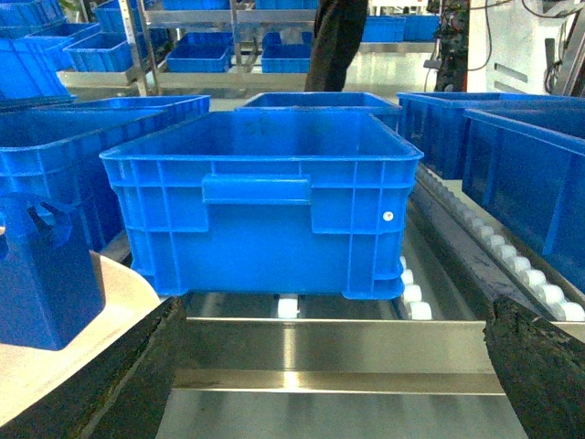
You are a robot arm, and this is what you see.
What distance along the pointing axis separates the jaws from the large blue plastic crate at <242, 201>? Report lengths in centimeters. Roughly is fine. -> Around 24 cm
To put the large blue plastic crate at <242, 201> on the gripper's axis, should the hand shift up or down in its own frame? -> Down
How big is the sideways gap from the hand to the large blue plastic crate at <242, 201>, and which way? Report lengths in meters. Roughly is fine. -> Left by 0.07 m
